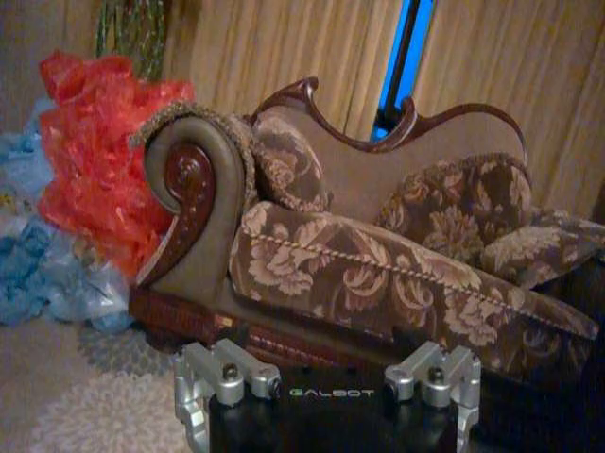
depth from camera for the surface at (x=551, y=413) -> 1.082 m
depth from camera for the surface at (x=515, y=266) -> 1.278 m
depth from camera for the surface at (x=585, y=58) -> 2.344 m
